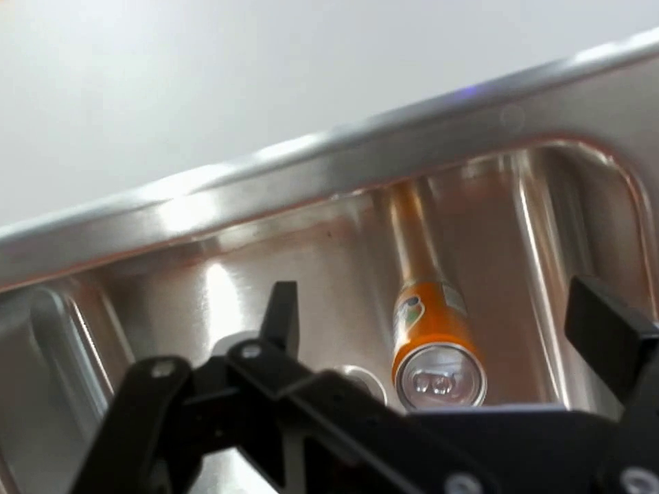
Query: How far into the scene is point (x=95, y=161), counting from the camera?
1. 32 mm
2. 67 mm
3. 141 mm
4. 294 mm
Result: 4. 294 mm
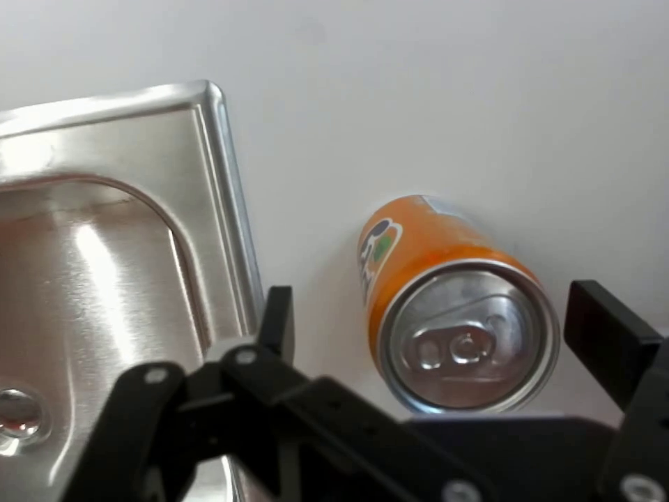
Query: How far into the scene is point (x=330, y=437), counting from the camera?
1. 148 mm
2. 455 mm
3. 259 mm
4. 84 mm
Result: 4. 84 mm
